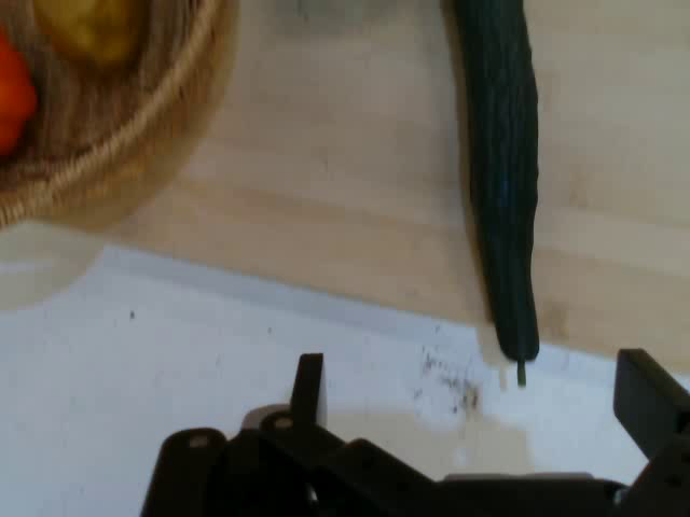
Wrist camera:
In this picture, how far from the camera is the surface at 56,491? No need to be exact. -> Around 0.35 metres
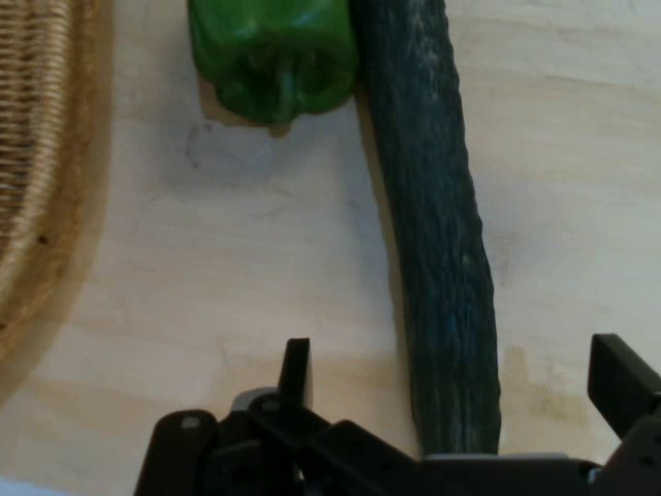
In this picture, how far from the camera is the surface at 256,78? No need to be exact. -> Around 0.25 metres
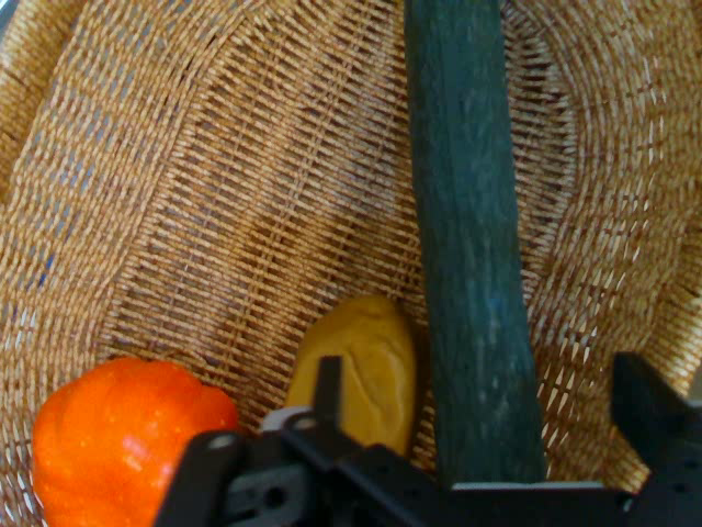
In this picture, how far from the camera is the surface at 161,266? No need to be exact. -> Around 0.30 metres
